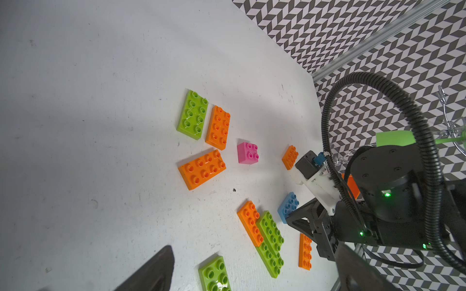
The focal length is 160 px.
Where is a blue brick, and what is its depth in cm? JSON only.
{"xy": [288, 206], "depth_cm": 35.3}
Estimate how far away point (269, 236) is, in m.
0.276
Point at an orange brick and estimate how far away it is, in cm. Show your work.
Position in the image: (204, 168)
Edge pixels: (183, 179), (222, 159)
Span in the image = √((222 - 183)² + (179 - 159)²) = 44 px
Real span ≈ 6.2 cm
Depth = focal length × real span / span in the image = 160 × 6.2 / 44 = 22.5 cm
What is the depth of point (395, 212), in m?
0.176
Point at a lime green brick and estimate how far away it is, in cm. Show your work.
Position in the image: (190, 124)
Edge pixels: (182, 111), (204, 118)
Span in the image = √((204 - 182)² + (118 - 111)²) = 23 px
Real span ≈ 3.1 cm
Depth = focal length × real span / span in the image = 160 × 3.1 / 23 = 21.6 cm
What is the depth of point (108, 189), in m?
0.157
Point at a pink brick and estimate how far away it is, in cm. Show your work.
Position in the image: (248, 157)
Edge pixels: (237, 154), (257, 152)
Span in the image = √((257 - 237)² + (154 - 152)²) = 20 px
Real span ≈ 3.5 cm
Depth = focal length × real span / span in the image = 160 × 3.5 / 20 = 28.0 cm
